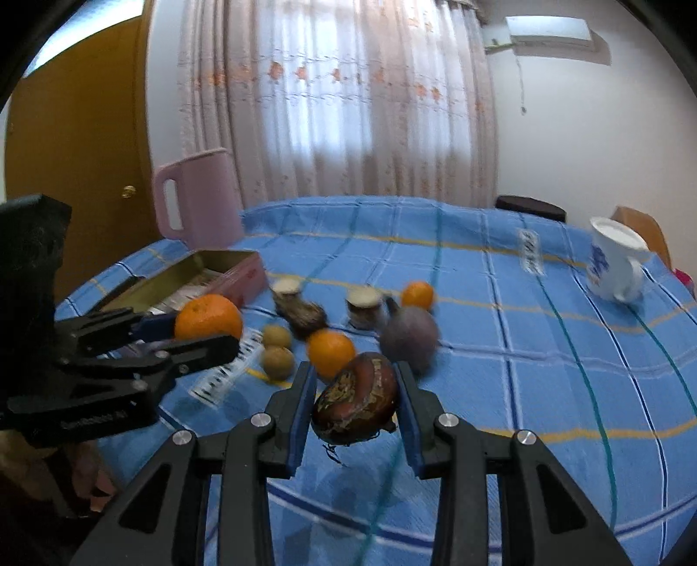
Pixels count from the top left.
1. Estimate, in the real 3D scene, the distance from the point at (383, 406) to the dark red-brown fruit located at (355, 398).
1.1 centimeters
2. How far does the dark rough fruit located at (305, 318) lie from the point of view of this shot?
24.1 centimeters
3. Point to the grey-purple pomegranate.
(409, 337)
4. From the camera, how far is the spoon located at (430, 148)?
I can't spot any spoon.
